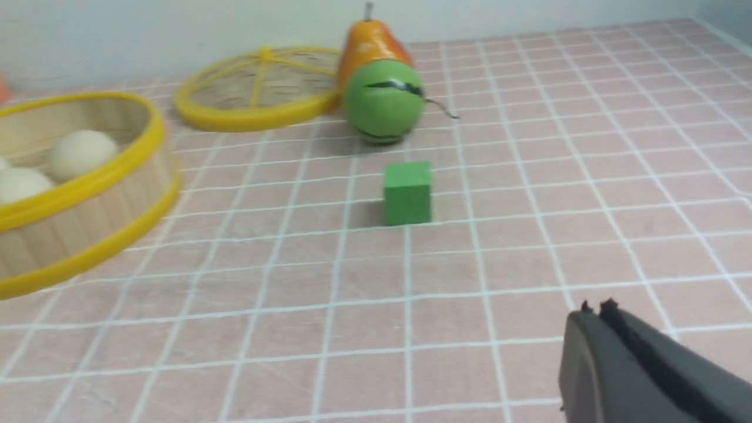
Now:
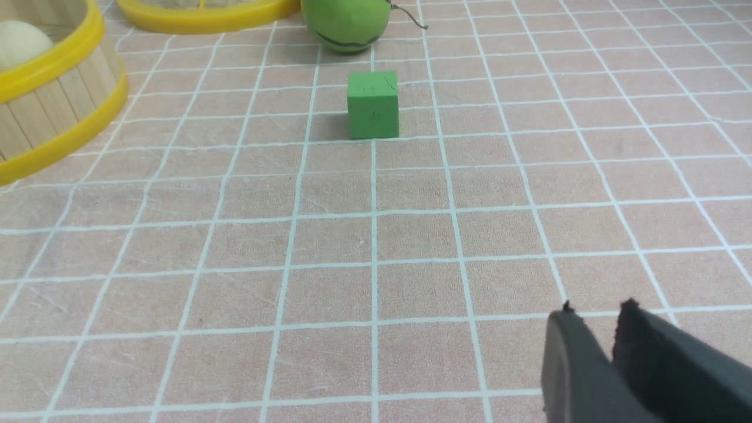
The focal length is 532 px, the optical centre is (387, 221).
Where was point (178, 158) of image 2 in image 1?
[225, 250]
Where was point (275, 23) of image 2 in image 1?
[317, 119]
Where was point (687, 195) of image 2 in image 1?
[719, 272]
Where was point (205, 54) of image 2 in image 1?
[252, 150]
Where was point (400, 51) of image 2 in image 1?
[431, 140]
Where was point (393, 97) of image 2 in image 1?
[427, 185]
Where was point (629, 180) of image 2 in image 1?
[662, 259]
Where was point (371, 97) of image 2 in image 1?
[406, 187]
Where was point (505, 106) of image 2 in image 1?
[534, 189]
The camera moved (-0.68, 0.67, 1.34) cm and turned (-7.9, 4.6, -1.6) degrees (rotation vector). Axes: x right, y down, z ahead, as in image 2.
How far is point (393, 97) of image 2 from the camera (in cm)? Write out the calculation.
In image 1: (427, 185)
Lens distortion: small
Without the rotation = (427, 185) rotated by (7.9, -4.6, 1.6) degrees = (387, 111)
Shift in y = 111 - 97 = 14 px
Pixels from centre = 111 - 221 = -110 px
Depth = (focal length × move down - pixels from centre × move ahead) / shift = (532 × 0.67 - (-110) × 1.34) / 14 = (356.44 - (-147.4)) / 14 = 503.84 / 14 = 36.0 cm
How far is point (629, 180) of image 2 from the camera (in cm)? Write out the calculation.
In image 1: (662, 259)
Lens distortion: small
Without the rotation = (662, 259) rotated by (7.9, -4.6, 1.6) degrees = (609, 192)
Shift in x = 609 - 629 = -20 px
Pixels from centre = 609 - 387 = 222 px
Depth = (focal length × move right - pixels from centre × move ahead) / shift = (532 × (-0.68) - 222 × 1.34) / (-20) = (-361.76 - 297.48) / (-20) = -659.24 / (-20) = 33.0 cm
